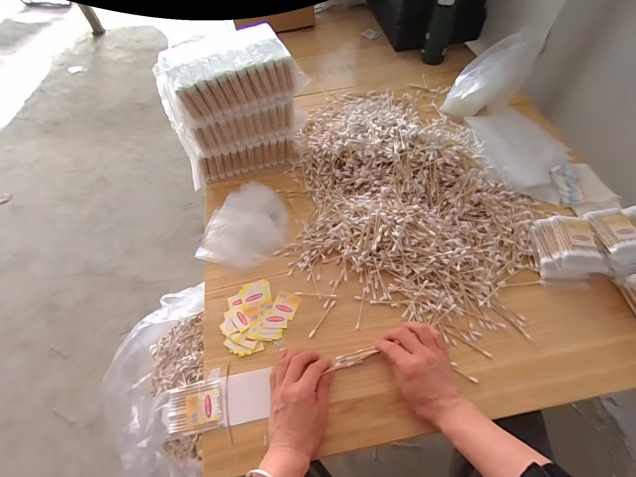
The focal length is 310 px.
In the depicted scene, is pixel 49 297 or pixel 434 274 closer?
pixel 434 274

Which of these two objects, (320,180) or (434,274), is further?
(320,180)

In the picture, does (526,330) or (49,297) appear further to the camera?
(49,297)

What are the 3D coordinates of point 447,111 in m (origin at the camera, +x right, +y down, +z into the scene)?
(0.282, -0.277, 0.686)

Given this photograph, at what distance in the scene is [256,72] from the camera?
50.3cm

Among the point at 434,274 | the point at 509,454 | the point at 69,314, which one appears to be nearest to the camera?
the point at 509,454

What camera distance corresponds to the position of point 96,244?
1313 millimetres

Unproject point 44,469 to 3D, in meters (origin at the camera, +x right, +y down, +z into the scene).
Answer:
(-0.814, 0.685, 0.934)

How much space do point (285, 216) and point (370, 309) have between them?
0.233m

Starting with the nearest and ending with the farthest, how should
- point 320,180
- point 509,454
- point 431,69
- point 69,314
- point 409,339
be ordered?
point 509,454 → point 409,339 → point 320,180 → point 431,69 → point 69,314

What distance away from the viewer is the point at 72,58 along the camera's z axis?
2.070 meters

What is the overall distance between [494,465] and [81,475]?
1.058 meters

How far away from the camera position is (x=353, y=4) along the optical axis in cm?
102.0

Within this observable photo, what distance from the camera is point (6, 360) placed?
1.022 metres

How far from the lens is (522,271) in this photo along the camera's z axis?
48.4cm

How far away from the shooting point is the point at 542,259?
0.469 meters

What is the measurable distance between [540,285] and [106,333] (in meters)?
1.222

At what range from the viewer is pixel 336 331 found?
470mm

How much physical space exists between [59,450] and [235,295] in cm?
96.2

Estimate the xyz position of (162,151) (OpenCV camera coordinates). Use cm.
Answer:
(-61.2, -34.2, 123.8)

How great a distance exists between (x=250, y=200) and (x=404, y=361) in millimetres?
381

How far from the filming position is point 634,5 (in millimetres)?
551

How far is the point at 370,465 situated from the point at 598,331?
59.1 cm
